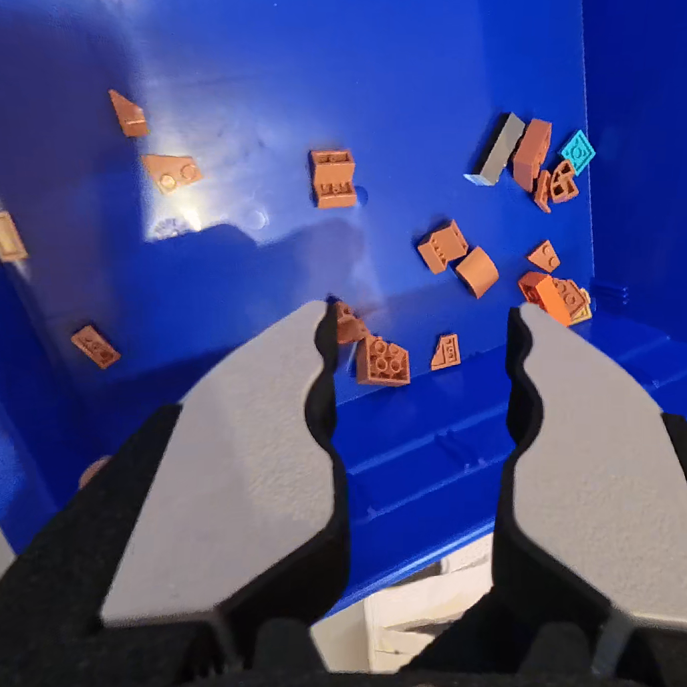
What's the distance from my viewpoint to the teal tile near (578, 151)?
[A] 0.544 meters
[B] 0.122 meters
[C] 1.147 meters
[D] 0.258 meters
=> D
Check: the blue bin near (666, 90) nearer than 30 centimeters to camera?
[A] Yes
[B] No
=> A
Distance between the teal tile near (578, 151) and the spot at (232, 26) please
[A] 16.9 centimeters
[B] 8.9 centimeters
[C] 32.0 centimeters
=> A
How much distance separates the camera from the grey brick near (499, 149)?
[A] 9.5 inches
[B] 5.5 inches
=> A
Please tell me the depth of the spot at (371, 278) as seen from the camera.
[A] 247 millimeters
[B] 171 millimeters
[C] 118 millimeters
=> A
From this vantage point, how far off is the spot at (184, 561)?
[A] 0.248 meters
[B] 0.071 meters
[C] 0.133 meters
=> B
